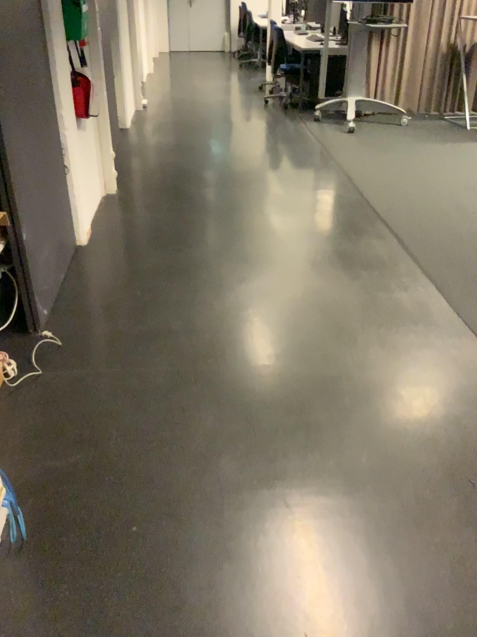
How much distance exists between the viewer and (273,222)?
398cm

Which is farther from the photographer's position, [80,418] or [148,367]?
[148,367]

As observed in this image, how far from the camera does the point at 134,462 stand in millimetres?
1998

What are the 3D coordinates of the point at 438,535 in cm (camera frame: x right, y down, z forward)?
(60, 65, 173)

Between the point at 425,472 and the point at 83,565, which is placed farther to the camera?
the point at 425,472

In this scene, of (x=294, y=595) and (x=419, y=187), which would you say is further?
(x=419, y=187)

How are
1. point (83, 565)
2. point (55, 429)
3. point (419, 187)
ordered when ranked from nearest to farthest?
point (83, 565) → point (55, 429) → point (419, 187)

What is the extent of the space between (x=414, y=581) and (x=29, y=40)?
8.76ft

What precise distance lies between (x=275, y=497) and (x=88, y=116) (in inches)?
118

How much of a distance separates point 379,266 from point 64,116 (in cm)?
198

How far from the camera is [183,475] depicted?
1944 mm

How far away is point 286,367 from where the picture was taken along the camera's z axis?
98.2 inches

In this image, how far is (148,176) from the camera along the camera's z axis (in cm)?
492

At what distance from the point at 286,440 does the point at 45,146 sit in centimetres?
186

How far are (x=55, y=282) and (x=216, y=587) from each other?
1.84 metres

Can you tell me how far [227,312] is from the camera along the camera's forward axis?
2.90 m

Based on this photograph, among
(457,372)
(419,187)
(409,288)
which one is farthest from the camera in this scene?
(419,187)

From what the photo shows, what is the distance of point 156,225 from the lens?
3929 millimetres

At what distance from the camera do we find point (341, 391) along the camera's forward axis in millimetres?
2345

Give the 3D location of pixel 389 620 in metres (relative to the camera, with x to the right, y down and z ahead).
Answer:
(0.39, 0.78, 1.51)

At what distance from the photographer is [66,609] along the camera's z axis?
5.02ft

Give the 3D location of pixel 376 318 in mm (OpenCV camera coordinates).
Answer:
(680, -2, 2855)

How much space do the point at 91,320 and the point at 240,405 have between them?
37.6 inches
